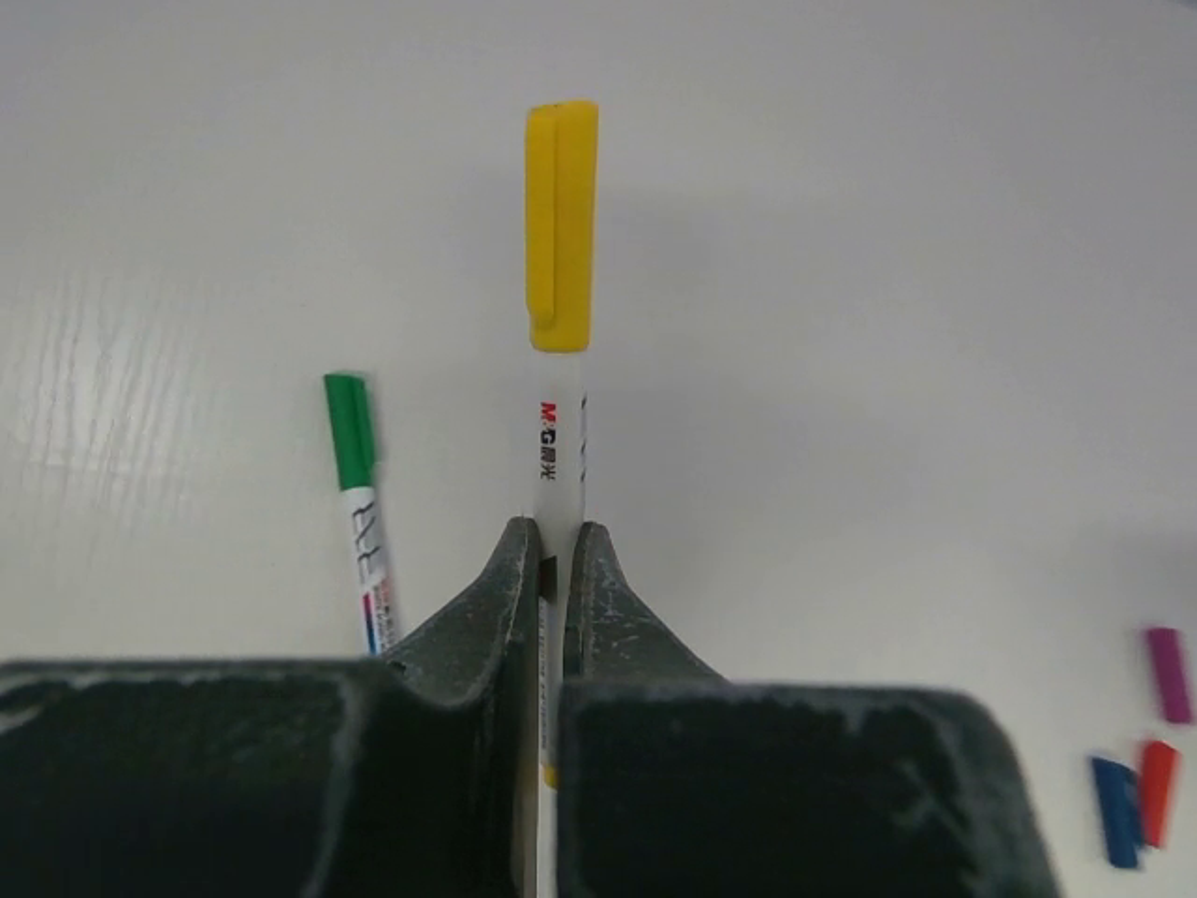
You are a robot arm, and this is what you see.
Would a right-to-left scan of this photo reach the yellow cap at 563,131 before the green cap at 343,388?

yes

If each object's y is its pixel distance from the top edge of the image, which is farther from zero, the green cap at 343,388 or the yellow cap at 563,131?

the green cap

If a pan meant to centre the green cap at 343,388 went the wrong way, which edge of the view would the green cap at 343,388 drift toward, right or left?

left

